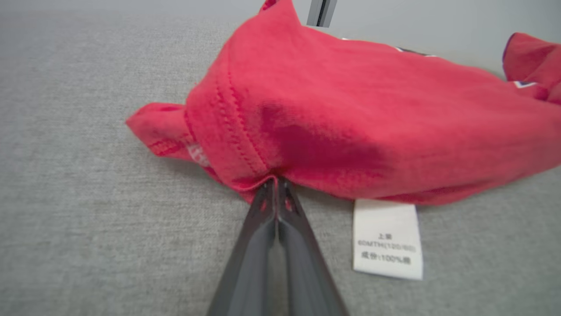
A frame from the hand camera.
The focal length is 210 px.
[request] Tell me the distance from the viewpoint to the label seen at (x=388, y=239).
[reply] 9.3 centimetres
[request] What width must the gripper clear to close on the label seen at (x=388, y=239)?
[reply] 3.1 centimetres
